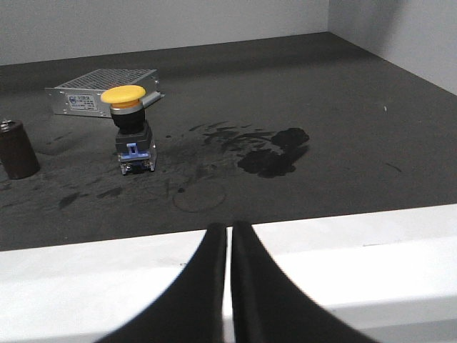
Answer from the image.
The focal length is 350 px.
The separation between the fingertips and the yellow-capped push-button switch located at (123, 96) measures 22 cm.
